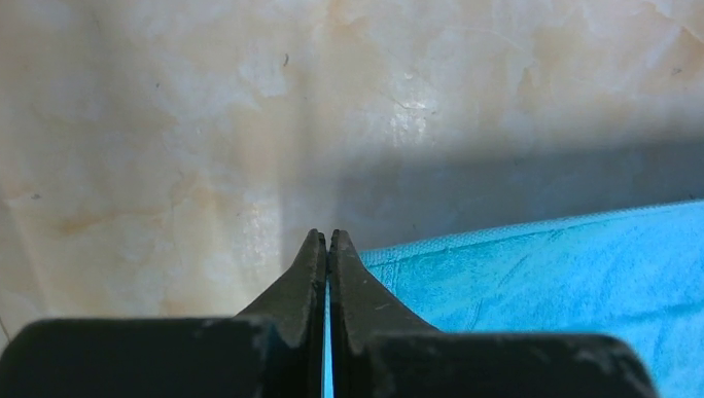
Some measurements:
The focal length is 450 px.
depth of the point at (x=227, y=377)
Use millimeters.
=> 31mm
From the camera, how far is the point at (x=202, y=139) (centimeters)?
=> 18.5cm
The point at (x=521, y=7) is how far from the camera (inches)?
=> 8.0in
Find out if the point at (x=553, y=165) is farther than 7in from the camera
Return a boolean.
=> true
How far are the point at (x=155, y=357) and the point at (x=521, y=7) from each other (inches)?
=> 8.6in
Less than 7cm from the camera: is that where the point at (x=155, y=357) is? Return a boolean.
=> true
